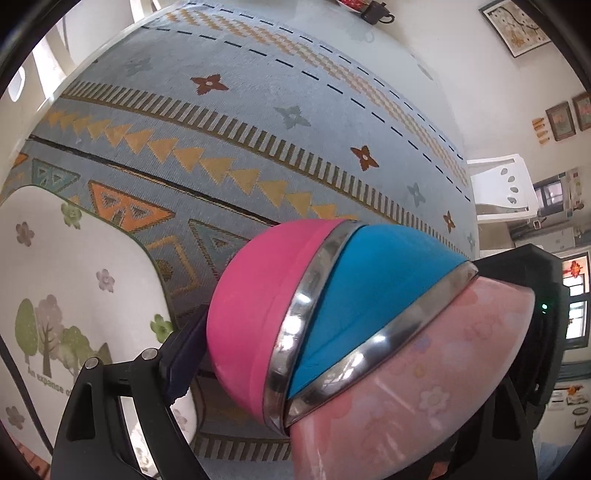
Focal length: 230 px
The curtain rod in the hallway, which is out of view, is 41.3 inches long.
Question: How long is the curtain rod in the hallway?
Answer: 41.3 inches

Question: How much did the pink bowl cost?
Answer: I can't tell the bowl's price from the photo.

Question: Guess how far the blue patterned cloth near <259, 122> is from the lens. Answer in mm.
Answer: roughly 197 millimeters

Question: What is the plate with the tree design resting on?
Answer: The plate is on the patterned cloth that covers the table.

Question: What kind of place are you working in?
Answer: A room inside a home

